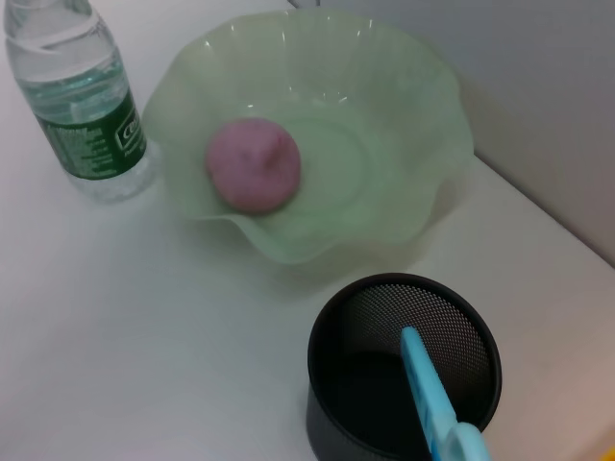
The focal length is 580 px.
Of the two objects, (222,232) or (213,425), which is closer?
(213,425)

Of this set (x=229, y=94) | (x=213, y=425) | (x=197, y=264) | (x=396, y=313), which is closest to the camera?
(x=396, y=313)

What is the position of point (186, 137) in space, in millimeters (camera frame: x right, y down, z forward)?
(-87, -64, 397)

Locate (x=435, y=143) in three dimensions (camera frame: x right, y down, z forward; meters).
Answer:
(0.083, -0.060, 0.398)

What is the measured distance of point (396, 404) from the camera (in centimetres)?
33.4

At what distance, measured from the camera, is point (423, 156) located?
406mm

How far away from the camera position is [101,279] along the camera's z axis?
37.9 centimetres

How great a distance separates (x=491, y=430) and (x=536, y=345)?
0.06 meters

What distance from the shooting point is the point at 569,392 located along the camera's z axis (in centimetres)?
34.8

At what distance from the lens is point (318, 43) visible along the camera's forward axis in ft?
1.47

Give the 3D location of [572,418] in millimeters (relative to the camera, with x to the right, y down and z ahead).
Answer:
(149, 108, 340)

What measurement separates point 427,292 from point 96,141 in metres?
0.22

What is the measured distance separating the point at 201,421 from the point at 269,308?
79 mm

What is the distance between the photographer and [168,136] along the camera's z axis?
15.21 inches

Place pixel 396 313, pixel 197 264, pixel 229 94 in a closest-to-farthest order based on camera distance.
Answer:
pixel 396 313 < pixel 197 264 < pixel 229 94

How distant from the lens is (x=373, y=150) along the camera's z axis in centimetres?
43.9

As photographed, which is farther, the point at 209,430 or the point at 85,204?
the point at 85,204

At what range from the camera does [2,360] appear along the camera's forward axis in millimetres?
349

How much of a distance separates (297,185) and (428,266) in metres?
0.10

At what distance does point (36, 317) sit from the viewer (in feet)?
1.20

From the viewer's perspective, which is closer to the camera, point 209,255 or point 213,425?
point 213,425

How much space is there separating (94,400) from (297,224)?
167 millimetres
